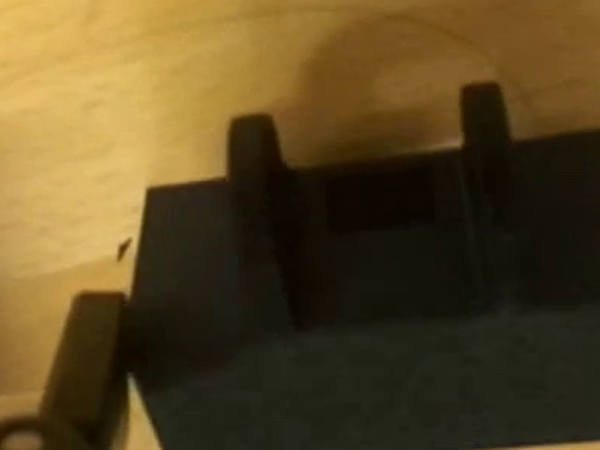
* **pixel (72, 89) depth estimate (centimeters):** 17
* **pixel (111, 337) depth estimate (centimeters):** 14
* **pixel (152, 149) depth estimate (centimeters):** 18
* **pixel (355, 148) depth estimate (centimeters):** 18
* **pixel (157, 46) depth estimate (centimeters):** 17
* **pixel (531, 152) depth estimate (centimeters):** 17
